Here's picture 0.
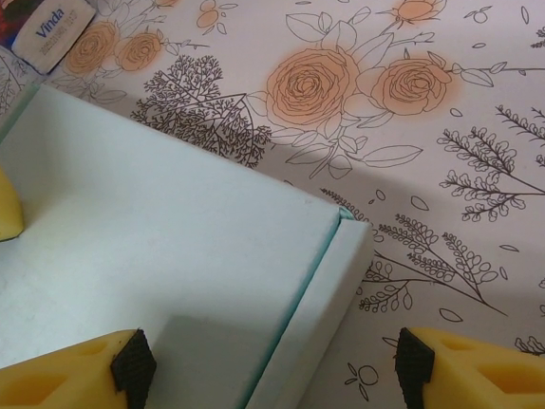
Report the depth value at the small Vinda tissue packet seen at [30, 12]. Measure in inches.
8.1 inches.
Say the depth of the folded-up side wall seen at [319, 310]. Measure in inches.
3.4 inches.
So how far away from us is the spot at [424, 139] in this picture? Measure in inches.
5.2 inches.
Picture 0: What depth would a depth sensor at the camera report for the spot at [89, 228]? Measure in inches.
4.5 inches.
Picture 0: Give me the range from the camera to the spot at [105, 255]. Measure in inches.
4.3 inches.
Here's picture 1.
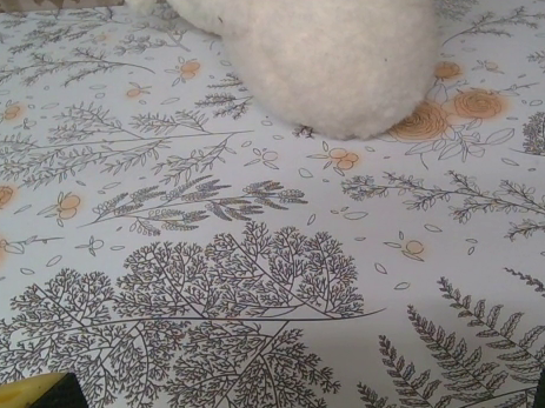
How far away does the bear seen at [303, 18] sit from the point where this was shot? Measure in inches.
7.9 inches.
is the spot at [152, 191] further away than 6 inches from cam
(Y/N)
Y.
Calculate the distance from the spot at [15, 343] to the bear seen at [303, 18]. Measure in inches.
7.2 inches.
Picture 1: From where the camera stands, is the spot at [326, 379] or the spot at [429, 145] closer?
The spot at [326, 379].
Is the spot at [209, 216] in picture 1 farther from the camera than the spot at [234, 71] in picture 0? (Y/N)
Y.
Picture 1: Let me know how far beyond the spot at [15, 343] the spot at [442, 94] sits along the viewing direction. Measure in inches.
3.2 inches.
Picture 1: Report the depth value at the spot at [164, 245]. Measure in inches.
8.7 inches.
